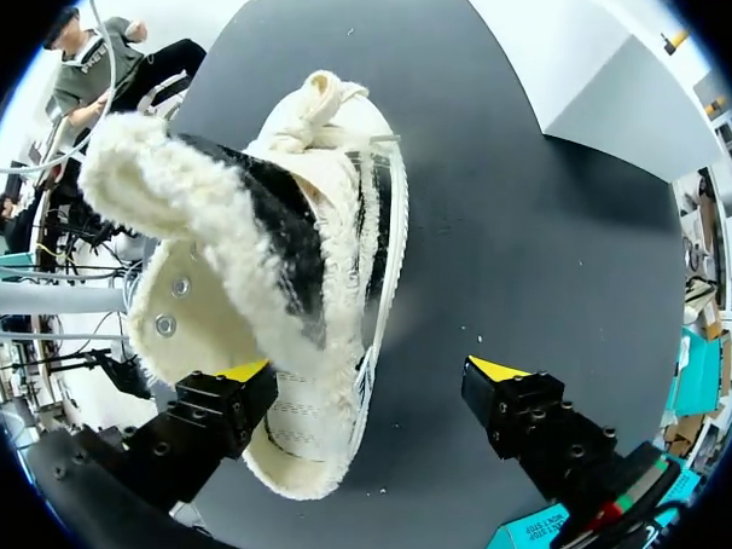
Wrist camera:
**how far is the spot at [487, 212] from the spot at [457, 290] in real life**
59 mm

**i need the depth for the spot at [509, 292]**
154 mm

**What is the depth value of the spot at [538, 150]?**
157 mm

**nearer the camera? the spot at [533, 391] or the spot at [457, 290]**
the spot at [533, 391]

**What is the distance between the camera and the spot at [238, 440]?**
67 mm

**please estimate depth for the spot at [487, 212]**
158 mm

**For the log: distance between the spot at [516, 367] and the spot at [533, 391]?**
101 mm

